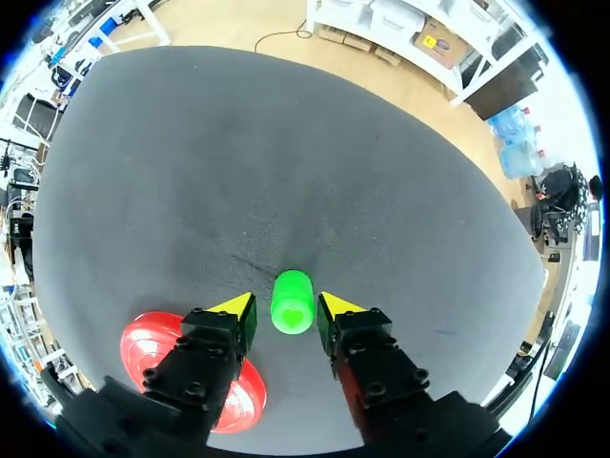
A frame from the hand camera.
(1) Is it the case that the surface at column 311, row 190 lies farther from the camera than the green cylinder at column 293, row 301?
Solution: Yes
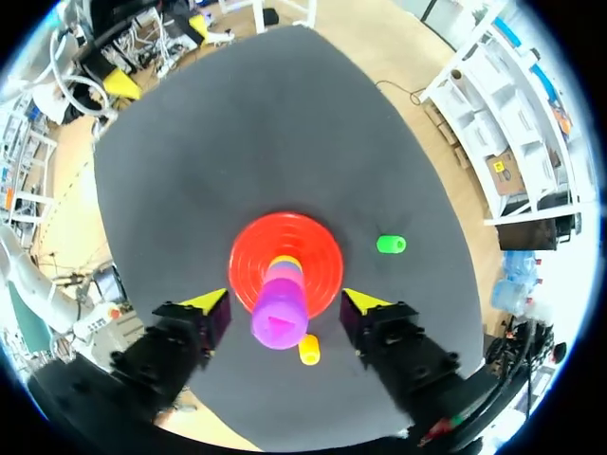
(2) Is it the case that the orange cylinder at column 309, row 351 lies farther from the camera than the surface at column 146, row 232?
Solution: No
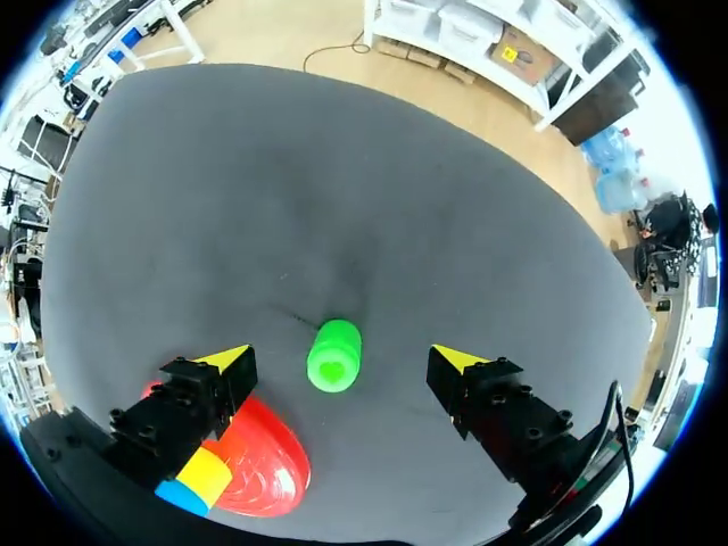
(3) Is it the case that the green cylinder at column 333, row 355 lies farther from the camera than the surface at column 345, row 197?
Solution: No
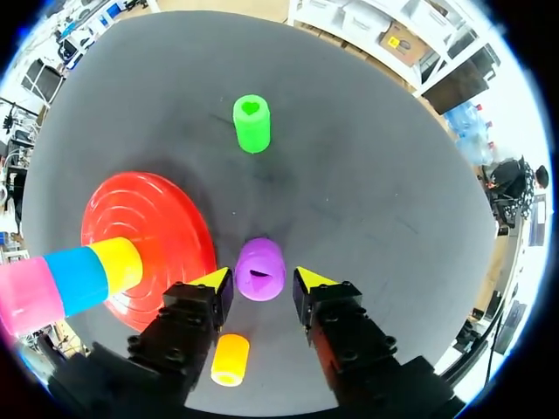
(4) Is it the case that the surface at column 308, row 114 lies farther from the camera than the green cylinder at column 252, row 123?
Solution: Yes
